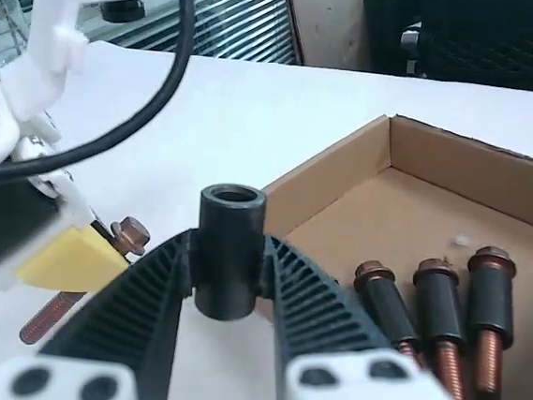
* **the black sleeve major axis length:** 1.6 in.
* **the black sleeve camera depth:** 4.6 in.
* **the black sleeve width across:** 0.8 in.
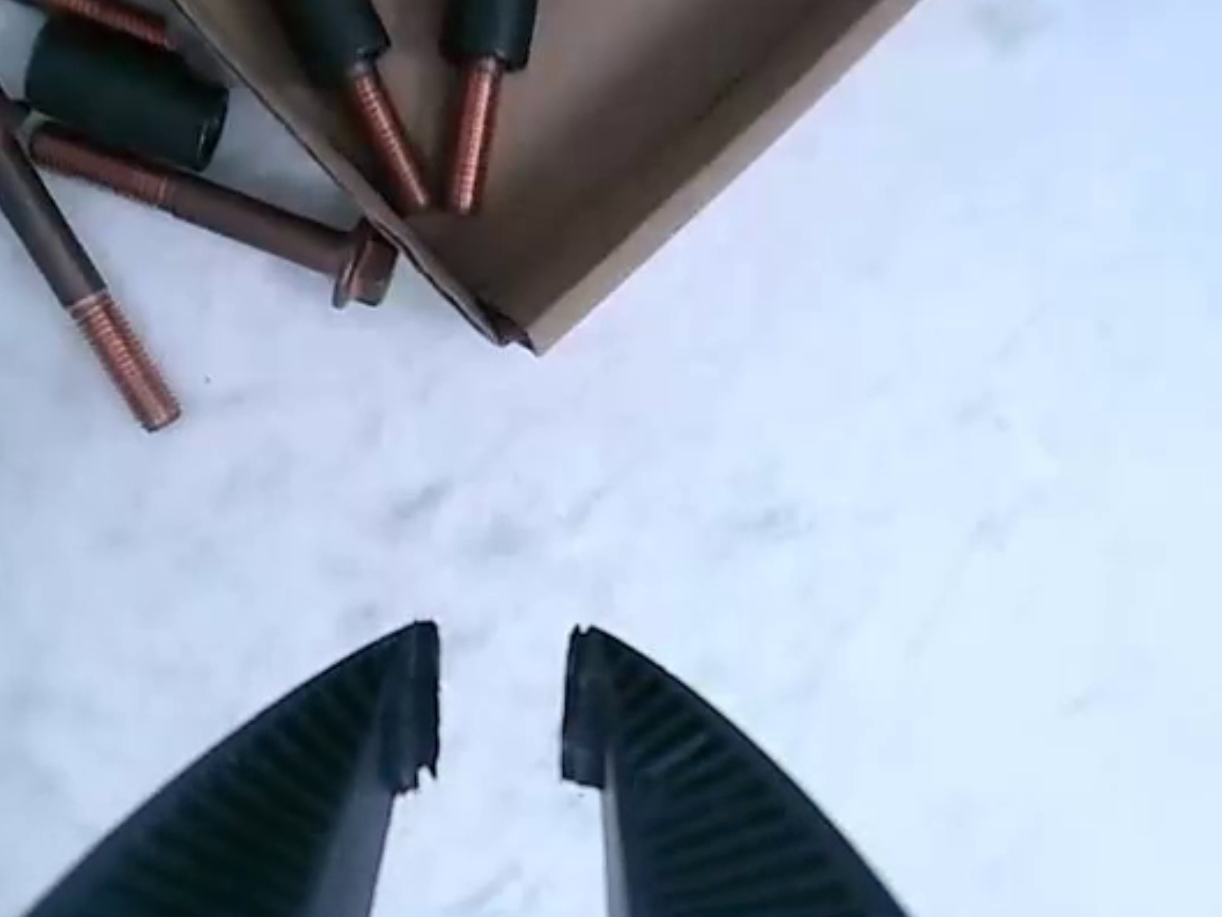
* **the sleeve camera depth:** 8.0 in.
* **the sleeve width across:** 0.8 in.
